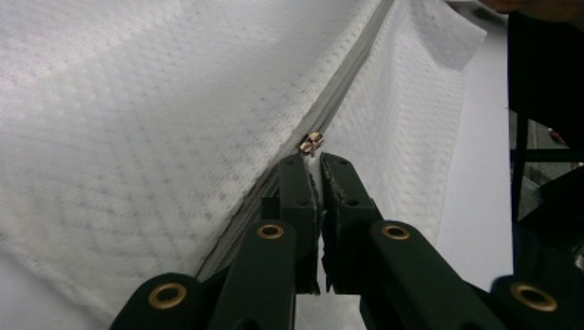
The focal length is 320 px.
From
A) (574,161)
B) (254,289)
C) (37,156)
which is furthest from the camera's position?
(574,161)

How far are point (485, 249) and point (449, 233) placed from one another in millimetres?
23

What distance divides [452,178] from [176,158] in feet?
0.500

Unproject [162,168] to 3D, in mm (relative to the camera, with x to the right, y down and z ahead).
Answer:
(-45, 1, 111)

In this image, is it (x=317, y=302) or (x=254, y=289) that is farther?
(x=317, y=302)

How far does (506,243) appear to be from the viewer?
175mm

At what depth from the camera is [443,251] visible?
6.09 inches

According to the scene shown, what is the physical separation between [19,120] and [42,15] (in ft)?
0.183

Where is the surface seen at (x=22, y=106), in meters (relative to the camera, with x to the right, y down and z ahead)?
(-0.110, -0.024, 0.127)

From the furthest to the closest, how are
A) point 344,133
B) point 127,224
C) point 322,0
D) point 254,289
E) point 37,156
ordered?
1. point 322,0
2. point 344,133
3. point 37,156
4. point 127,224
5. point 254,289

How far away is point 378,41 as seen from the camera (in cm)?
20.9

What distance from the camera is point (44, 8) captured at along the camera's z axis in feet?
0.480

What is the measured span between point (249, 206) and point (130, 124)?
6.1 centimetres

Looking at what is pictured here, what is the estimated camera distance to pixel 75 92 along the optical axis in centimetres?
13.8

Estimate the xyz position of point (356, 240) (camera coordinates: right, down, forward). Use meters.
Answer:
(0.015, 0.018, 0.077)

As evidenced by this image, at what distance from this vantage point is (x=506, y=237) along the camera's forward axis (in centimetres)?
17.7

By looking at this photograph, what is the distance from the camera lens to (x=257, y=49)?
0.183 m

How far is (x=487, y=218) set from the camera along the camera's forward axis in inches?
7.07

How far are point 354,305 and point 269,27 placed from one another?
16.6cm

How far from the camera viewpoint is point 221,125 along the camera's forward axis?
13.1 cm

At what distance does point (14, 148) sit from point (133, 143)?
0.046m

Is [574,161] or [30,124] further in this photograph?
[574,161]

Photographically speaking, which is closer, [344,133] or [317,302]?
[317,302]
